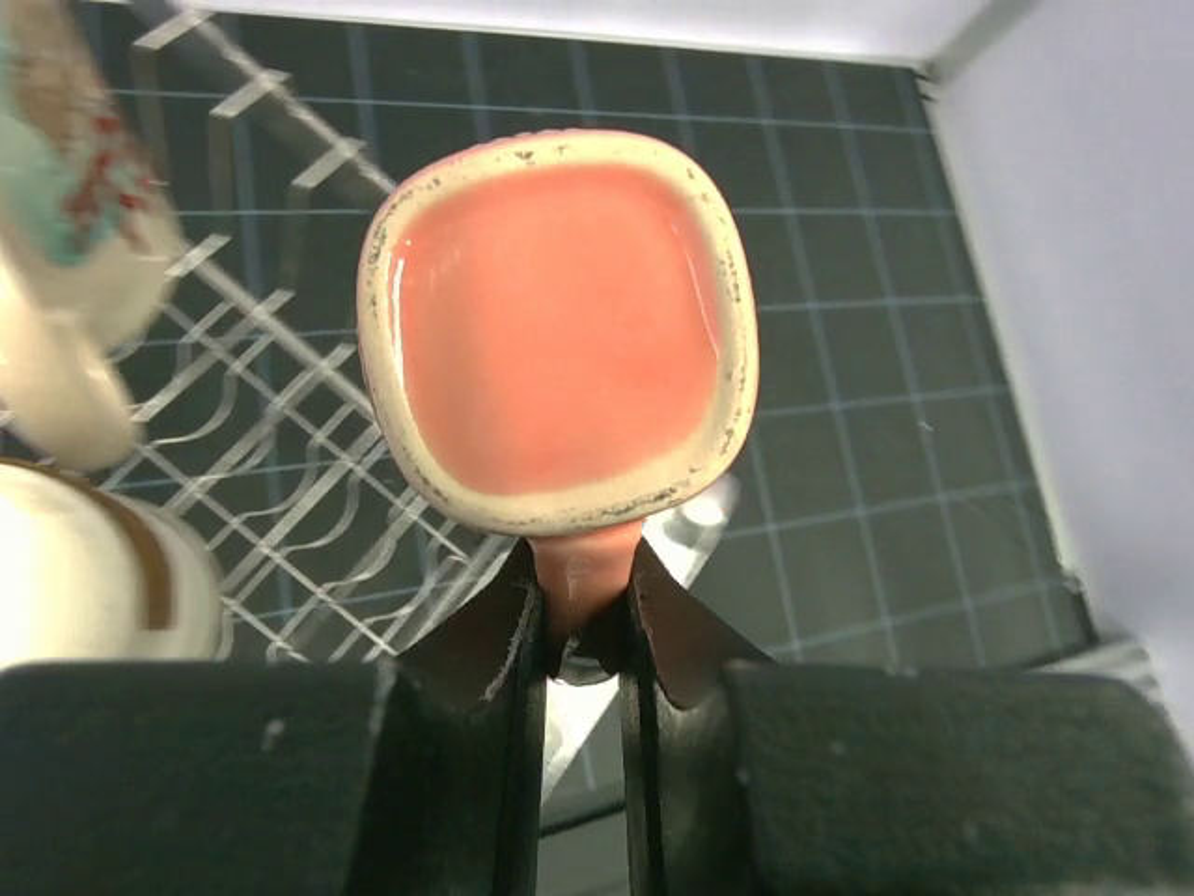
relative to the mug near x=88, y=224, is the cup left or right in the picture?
right
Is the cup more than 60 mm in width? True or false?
false
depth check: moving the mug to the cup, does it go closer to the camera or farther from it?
closer
